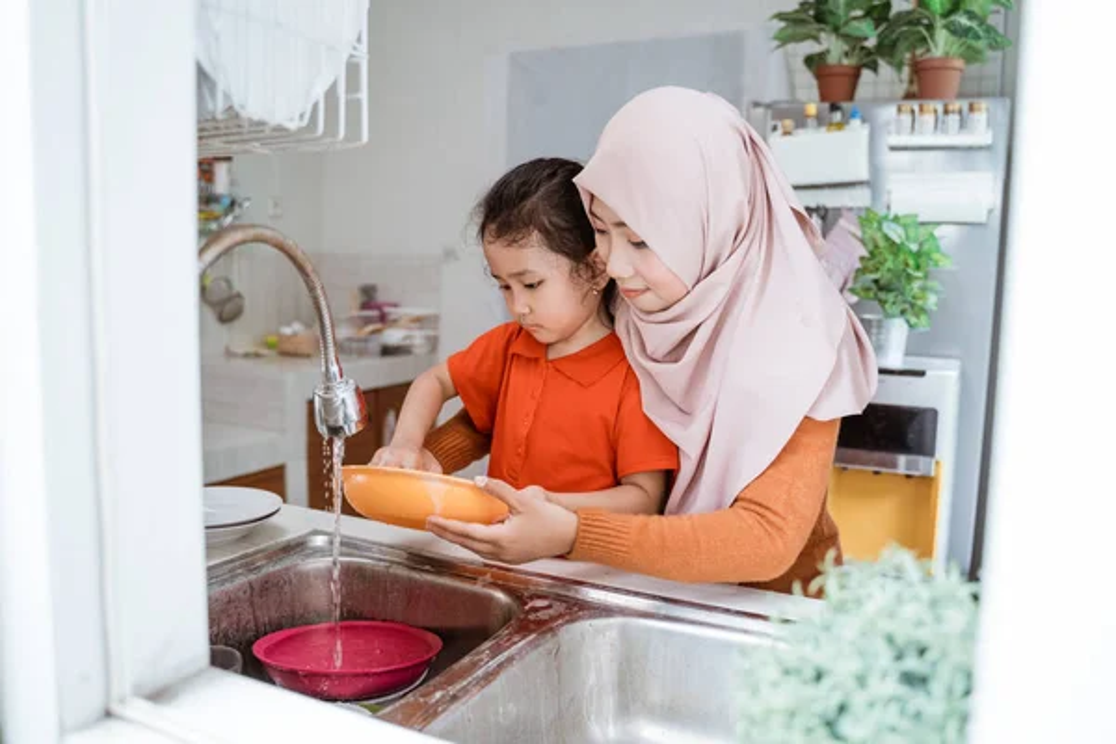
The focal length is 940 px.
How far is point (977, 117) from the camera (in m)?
2.619
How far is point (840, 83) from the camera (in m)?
2.768
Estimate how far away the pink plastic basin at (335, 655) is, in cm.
112.1
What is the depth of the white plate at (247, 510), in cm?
127.5
